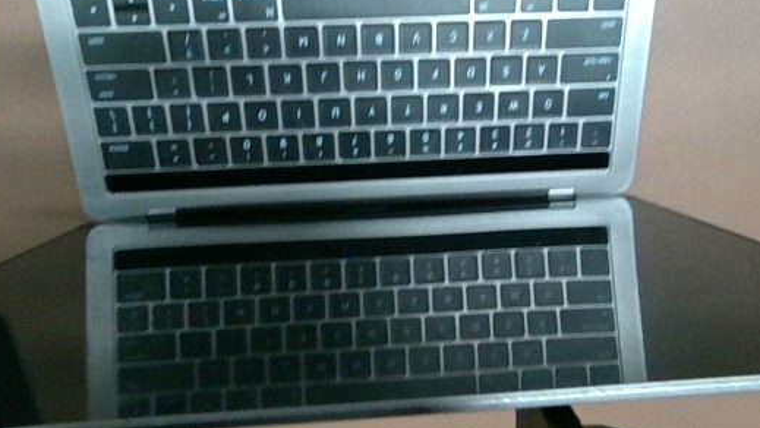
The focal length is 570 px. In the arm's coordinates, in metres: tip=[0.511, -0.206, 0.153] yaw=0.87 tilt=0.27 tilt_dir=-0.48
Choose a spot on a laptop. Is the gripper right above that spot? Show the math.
Laptop: at (306, 3)
Where the gripper would land: (352, 366)
Gap right in the image ≈ -0.017 m
Gap up in the image ≈ 0.092 m
Image right, in the arm's axes = (cos(yaw), sin(yaw)) = (cos(0.87), sin(0.87)) = (0.645, 0.764)
Image up, in the arm's axes = (-sin(yaw), cos(yaw)) = (-0.764, 0.645)
Move = gap right · image right + gap up · image up = -0.017 · (0.645, 0.764) + 0.092 · (-0.764, 0.645) = (-0.081, 0.046) m
Goal = tip + move = (0.511, -0.206) + (-0.081, 0.046) = (0.430, -0.160) m
Distance to move = √((-0.081)² + 0.046²) = 0.093 m
Lined up (within 0.02 m)? 0.093 ≥ 0.02, so no
